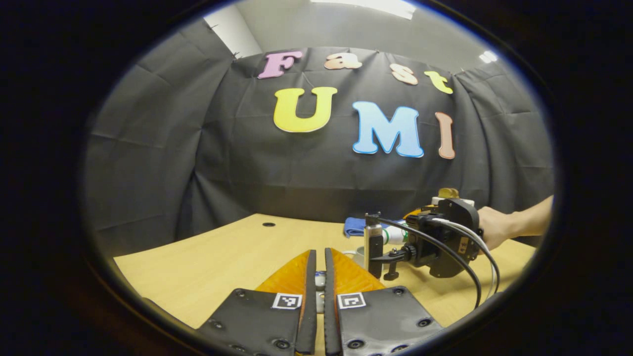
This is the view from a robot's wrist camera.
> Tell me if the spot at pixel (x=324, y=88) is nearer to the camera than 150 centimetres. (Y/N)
Y.
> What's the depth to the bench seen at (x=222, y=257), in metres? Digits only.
0.32
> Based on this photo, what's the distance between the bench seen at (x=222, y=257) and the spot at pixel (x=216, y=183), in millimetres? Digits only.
619
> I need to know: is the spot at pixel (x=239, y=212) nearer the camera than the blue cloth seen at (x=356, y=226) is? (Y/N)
N.
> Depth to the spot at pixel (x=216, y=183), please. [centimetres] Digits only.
79
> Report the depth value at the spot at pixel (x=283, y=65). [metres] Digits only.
0.81
